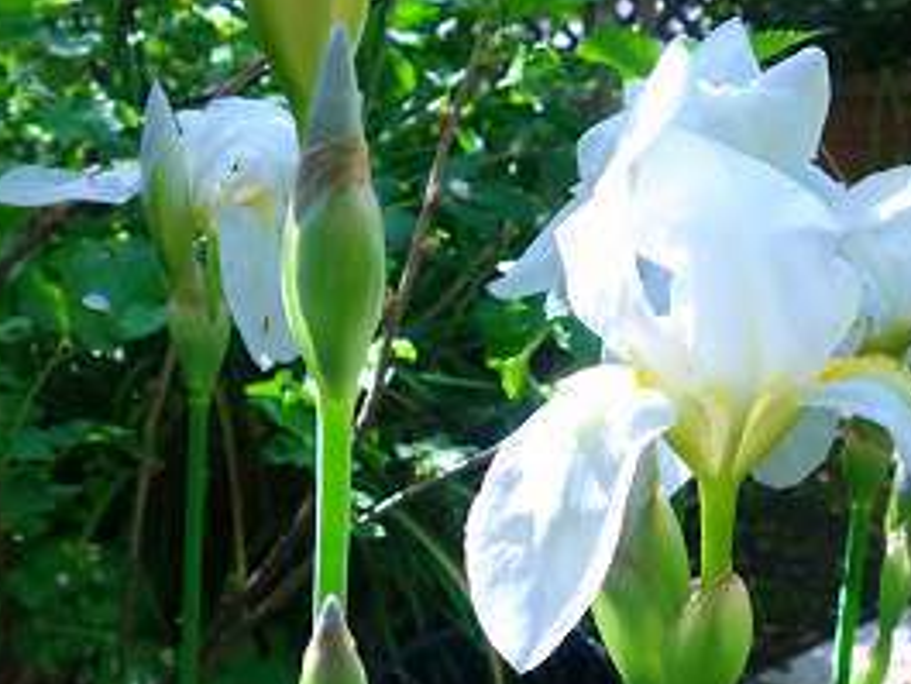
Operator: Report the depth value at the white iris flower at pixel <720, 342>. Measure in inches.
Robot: Close to 10 inches.
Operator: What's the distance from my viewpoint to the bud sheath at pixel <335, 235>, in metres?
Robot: The camera is 0.24 metres from the bud sheath at pixel <335, 235>.
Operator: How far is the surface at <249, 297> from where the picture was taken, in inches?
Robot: 12 inches.
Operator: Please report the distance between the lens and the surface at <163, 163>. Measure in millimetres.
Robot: I'd estimate 306 millimetres.
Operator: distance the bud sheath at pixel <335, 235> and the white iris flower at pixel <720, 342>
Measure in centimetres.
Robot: Close to 6 centimetres.
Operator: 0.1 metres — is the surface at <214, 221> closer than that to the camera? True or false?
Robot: false
